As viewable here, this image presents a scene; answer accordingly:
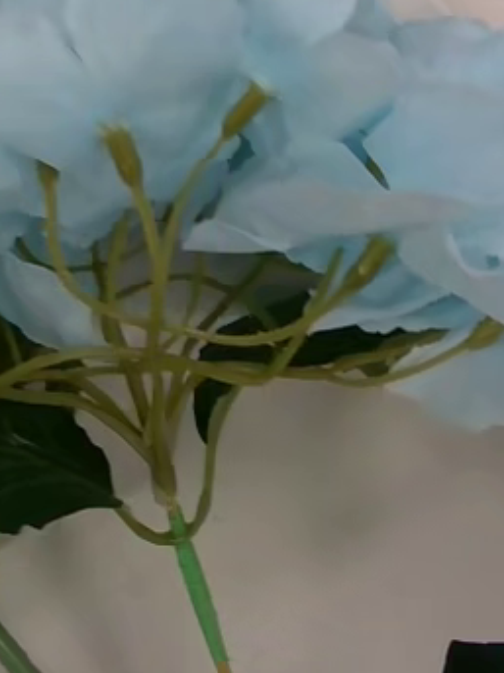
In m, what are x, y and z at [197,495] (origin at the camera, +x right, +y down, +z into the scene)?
(-0.015, 0.042, 0.209)

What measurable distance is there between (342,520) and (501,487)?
0.04 m

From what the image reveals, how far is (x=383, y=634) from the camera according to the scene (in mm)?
214

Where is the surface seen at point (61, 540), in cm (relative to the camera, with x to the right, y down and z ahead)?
(-5.2, 5.6, 21.1)

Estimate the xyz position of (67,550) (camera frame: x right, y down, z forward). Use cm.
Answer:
(-5.1, 5.9, 21.1)

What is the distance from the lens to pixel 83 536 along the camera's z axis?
0.692 ft

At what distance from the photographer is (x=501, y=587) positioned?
0.21 meters

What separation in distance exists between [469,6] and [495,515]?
0.422 ft

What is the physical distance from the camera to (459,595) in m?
0.21

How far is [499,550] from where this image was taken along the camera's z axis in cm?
21.1

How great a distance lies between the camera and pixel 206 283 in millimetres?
193

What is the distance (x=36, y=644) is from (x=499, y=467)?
0.13 metres

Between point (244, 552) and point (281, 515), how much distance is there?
0.047ft

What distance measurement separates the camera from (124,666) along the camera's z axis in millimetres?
216

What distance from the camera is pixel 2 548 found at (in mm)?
212

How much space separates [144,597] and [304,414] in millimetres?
67

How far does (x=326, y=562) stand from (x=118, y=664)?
64 mm

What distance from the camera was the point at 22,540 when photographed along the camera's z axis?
211 mm
